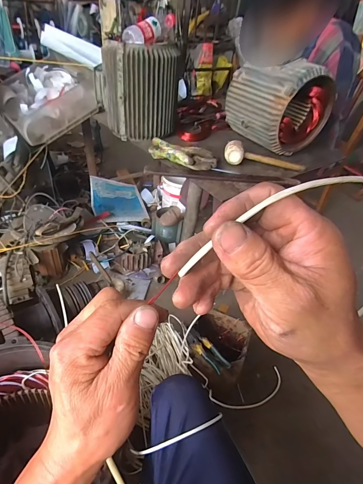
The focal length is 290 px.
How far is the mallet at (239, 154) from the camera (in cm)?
92.7
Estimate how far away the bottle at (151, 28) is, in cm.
91.6
